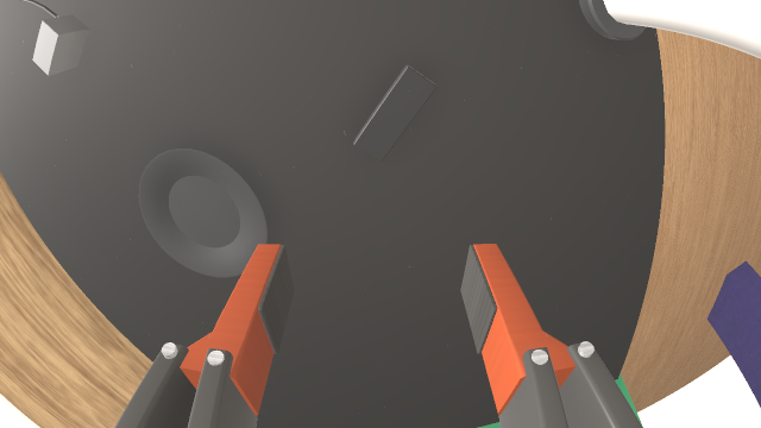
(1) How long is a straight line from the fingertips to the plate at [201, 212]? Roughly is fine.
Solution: 0.34 meters
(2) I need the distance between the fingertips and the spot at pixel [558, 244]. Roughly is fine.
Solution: 0.36 meters
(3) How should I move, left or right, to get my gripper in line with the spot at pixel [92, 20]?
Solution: left
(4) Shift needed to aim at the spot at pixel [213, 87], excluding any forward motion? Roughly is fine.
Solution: left 0.17 meters / up 0.05 meters
